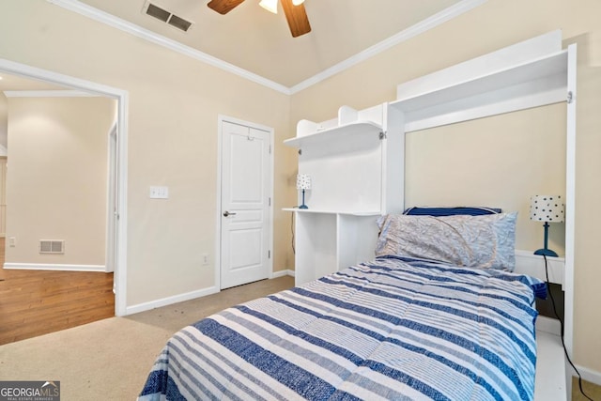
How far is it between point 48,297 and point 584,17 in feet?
17.3

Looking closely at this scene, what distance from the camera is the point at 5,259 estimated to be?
4.16m

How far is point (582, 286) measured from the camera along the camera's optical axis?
1.66 metres

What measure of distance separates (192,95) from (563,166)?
329cm

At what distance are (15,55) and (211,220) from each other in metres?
2.06

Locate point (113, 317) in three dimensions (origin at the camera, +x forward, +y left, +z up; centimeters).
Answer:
(243, 173, -108)

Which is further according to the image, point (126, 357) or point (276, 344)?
point (126, 357)

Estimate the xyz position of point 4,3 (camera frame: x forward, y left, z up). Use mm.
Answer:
(1973, 2214, 1474)

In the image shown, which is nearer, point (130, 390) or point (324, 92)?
point (130, 390)

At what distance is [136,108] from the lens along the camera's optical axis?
8.39 feet

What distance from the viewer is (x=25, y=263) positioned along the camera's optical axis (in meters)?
4.04

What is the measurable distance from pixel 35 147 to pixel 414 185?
17.8 feet

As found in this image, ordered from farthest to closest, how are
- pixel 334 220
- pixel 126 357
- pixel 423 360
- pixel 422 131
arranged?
pixel 334 220, pixel 422 131, pixel 126 357, pixel 423 360

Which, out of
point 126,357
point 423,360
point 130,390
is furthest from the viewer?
point 126,357

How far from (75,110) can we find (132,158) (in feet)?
8.84

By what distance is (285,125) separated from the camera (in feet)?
12.7

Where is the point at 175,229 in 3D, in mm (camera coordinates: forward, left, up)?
(2818, 1339, -311)

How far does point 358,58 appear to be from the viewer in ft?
9.68

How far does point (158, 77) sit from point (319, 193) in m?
2.06

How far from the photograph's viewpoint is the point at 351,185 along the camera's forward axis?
2.63m

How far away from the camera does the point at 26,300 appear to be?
2.83 meters

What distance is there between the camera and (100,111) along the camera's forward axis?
4184 mm

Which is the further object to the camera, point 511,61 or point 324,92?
point 324,92
